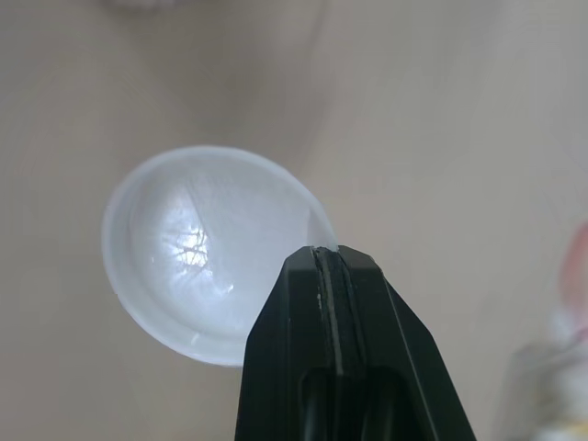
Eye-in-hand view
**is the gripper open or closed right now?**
the gripper is closed.

**What's the camera's distance to the translucent white lid seen at (207, 253)? No need to be exact. Reply in plain English.**
The depth is 0.12 m.

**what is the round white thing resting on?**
it's resting on a plain beige surface.

**Compute the depth of pixel (310, 280) in camera coordinates. No need to be exact. Reply in plain English.**
About 0.07 m from the camera.

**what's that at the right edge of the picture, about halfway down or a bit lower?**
a blurry pink object, partly cut off

**Would pixel (199, 299) be farther from the viewpoint than pixel (313, 319)?**
Yep

